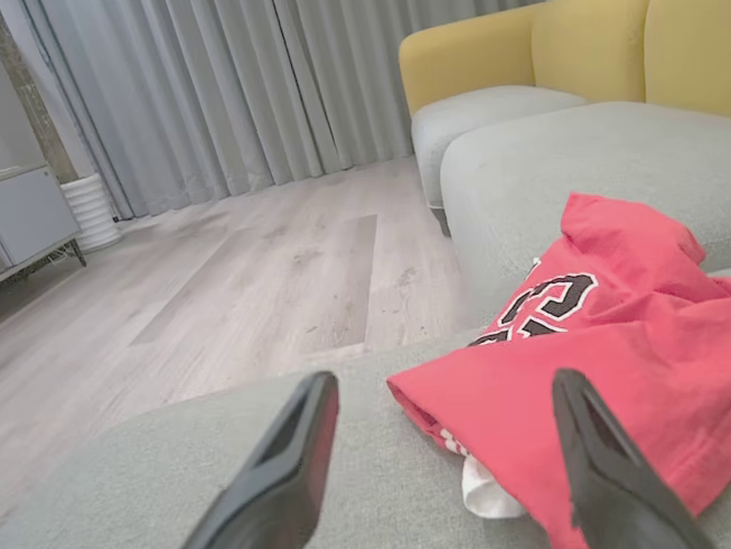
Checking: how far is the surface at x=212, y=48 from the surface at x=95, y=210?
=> 3.9 feet.
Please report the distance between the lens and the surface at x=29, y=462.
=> 3.9 feet.
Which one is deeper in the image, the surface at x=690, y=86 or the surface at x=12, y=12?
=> The surface at x=12, y=12.
